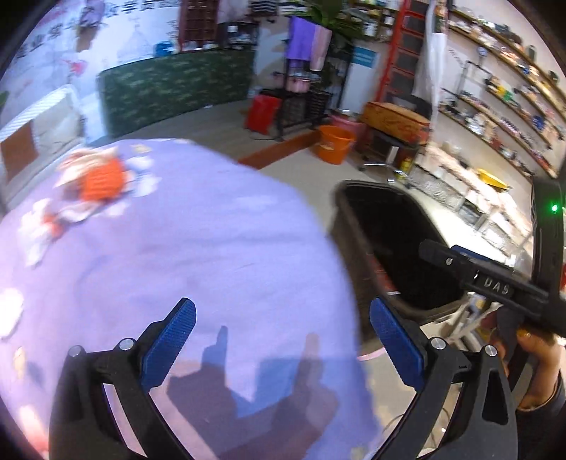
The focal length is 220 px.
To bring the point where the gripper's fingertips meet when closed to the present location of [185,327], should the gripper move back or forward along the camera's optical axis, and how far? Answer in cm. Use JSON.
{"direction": "back", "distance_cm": 3.9}

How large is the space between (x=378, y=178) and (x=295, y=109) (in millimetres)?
889

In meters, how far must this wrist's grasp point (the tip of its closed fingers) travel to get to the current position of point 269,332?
0.06

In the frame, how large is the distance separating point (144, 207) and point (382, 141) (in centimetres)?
203.9

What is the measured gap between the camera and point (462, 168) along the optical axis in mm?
1306

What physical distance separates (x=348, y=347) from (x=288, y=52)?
1493 mm

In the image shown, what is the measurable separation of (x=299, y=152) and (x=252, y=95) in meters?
1.50

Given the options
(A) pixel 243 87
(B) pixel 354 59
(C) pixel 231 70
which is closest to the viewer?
(B) pixel 354 59

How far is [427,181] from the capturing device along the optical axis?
61.53 inches

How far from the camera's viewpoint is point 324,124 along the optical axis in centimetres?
186.4

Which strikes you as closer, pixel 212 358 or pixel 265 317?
pixel 212 358

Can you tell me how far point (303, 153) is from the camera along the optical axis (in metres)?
1.73

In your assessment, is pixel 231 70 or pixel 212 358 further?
pixel 231 70

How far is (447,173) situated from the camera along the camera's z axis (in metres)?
1.38

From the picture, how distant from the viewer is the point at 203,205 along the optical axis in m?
0.25

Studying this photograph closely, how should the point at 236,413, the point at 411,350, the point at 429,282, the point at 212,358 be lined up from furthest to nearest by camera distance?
the point at 429,282 > the point at 212,358 > the point at 236,413 > the point at 411,350

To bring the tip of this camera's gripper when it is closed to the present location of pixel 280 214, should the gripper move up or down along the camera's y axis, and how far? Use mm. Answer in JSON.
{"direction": "up", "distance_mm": 61}

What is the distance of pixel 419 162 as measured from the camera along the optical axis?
1.50 meters

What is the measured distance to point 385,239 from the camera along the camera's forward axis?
0.48 metres

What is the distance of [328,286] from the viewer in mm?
204

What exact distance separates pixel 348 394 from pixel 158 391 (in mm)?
157

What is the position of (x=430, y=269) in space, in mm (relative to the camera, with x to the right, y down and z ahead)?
(281, 59, 346)

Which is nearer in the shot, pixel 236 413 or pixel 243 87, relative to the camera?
pixel 236 413

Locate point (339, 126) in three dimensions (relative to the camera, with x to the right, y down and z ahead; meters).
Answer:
(0.489, -0.983, 1.698)

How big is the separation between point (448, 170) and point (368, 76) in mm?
1192

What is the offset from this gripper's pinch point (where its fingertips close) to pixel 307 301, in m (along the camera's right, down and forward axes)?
(0.022, 0.022, 0.058)

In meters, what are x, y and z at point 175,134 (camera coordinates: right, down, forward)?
(-0.897, -0.858, 1.501)
